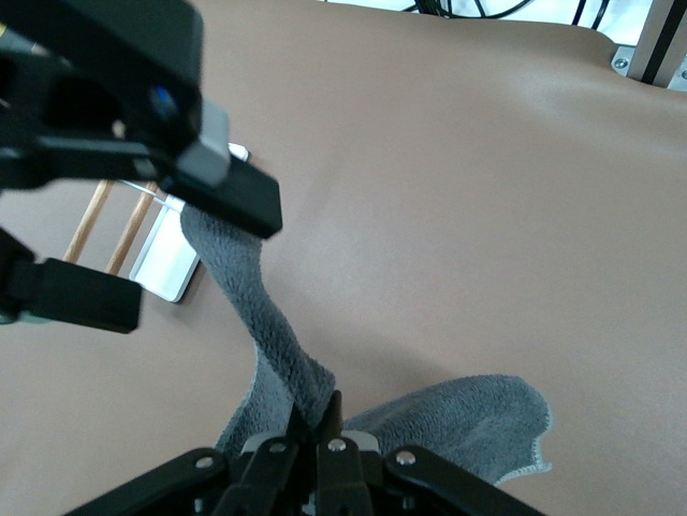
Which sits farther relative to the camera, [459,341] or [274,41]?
[274,41]

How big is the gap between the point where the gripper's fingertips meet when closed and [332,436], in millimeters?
41

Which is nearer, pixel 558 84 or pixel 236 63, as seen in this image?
pixel 558 84

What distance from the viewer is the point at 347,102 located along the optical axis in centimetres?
54.8

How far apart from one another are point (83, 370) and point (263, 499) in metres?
0.629

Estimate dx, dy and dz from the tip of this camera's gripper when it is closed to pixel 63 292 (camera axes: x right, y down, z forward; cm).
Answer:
(-13.9, -4.2, 5.4)

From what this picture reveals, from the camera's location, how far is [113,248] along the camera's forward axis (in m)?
0.636

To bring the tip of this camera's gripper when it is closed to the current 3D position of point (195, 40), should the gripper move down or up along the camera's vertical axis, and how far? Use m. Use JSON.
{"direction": "up", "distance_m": 0.128}

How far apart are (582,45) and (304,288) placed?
1.328 ft

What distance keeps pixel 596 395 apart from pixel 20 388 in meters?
0.768

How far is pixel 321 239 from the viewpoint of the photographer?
0.505m

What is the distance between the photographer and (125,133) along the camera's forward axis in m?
0.139

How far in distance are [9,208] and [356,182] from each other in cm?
70.2

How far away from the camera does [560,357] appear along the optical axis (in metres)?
0.375

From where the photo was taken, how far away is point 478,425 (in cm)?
21.1

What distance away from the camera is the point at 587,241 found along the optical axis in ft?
1.288

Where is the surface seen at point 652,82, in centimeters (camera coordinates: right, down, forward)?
(29.5, -17.1, 39.6)

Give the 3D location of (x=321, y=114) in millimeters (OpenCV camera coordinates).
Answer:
(-33, -195, 558)

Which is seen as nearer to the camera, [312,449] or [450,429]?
[312,449]

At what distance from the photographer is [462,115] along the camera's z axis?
479 millimetres

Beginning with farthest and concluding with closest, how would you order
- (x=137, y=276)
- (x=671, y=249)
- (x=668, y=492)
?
(x=137, y=276) → (x=671, y=249) → (x=668, y=492)

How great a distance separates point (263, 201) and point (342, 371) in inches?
12.87

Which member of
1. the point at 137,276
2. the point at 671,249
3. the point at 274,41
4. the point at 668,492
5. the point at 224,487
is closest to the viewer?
the point at 224,487

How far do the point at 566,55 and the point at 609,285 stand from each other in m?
0.255

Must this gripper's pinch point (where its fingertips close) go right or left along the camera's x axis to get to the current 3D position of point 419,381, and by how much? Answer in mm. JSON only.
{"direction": "right", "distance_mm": 84}

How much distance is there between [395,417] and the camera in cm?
17.9

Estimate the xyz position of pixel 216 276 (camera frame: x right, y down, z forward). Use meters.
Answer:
(-0.046, 0.006, 0.148)
